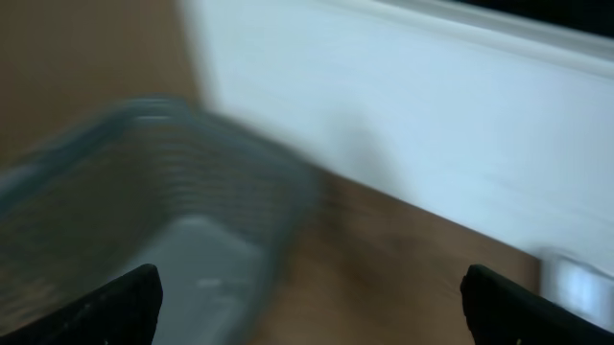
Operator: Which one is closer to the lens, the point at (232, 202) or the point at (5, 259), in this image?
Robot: The point at (5, 259).
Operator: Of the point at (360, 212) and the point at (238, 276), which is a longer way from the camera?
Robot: The point at (360, 212) lies farther out.
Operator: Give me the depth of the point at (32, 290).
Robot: About 388mm from the camera.
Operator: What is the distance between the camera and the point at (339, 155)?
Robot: It's roughly 671mm from the lens.
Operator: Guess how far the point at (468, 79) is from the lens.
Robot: Around 439mm.
